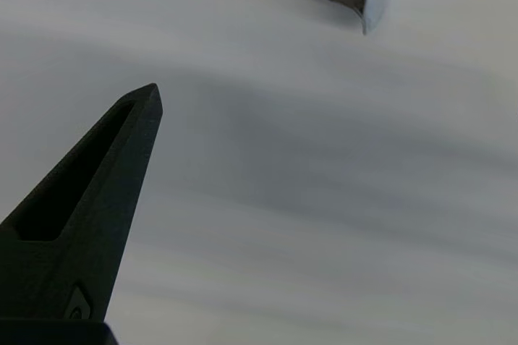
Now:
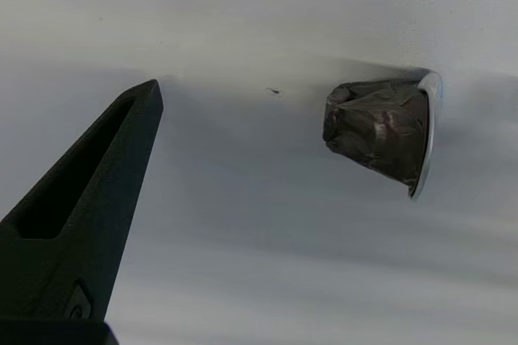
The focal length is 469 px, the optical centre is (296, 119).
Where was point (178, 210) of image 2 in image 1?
[169, 73]
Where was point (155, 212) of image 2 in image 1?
[150, 74]
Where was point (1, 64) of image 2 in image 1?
out of view
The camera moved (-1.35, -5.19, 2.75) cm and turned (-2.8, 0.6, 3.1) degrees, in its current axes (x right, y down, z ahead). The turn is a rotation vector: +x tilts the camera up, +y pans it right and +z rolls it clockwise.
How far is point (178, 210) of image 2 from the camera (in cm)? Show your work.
Same point in image 1: (169, 73)
Lens distortion: small
With the camera's turn undone = (169, 73) rotated by (2.8, -0.6, -3.1) degrees = (160, 57)
Parallax in y = 57 - 210 = -153 px
Pixels from centre = 57 - 119 = -62 px
Depth = (focal length * move down - pixels from centre * move ahead) / parallax = (469 * (-5.19) - (-62) * 2.75) / (-153) = (-2434.11 - (-170.5)) / (-153) = -2263.61 / (-153) = 14.8 cm
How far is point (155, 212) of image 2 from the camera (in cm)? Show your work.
Same point in image 1: (150, 74)
Lens distortion: small
With the camera's turn undone = (150, 74) rotated by (2.8, -0.6, -3.1) degrees = (141, 59)
Parallax in y = 59 - 212 = -153 px
Pixels from centre = 59 - 119 = -60 px
Depth = (focal length * move down - pixels from centre * move ahead) / parallax = (469 * (-5.19) - (-60) * 2.75) / (-153) = (-2434.11 - (-165)) / (-153) = -2269.11 / (-153) = 14.8 cm
